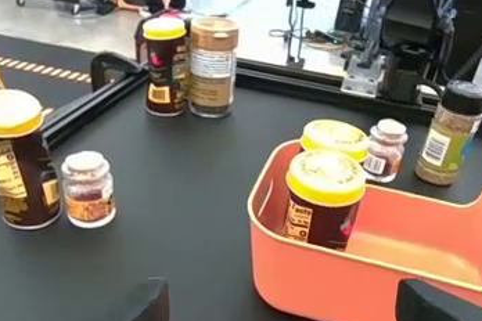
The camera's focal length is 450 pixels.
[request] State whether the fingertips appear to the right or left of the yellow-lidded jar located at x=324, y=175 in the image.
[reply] Left.
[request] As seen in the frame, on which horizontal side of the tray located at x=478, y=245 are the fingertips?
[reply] Left.
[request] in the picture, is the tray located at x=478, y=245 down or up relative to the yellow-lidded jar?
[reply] Down.
